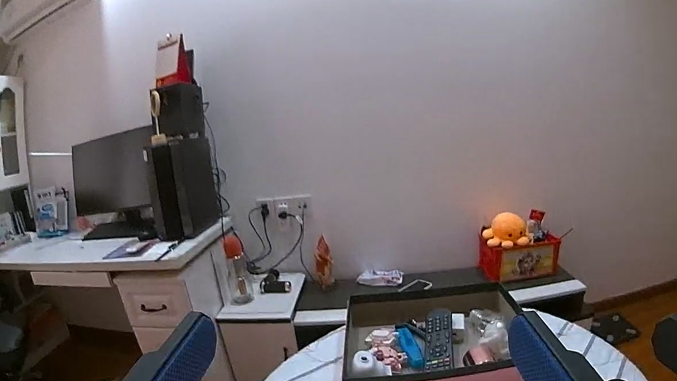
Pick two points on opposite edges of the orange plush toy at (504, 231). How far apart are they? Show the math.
True size ≈ 14.7 cm
Edges: (501, 212), (508, 248)
Size in pixels = √((508 - 501)² + (248 - 212)²) = 37 px
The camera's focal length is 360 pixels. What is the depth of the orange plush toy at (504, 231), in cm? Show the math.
Depth = focal length · true size / size in pixels = 360 · 14.7 / 37 = 143.0 cm
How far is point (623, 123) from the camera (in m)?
1.428
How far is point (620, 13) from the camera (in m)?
1.295
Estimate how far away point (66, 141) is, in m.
1.451
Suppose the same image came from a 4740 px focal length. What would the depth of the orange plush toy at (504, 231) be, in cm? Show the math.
Depth = focal length · true size / size in pixels = 4740 · 14.7 / 37 = 1883.2 cm
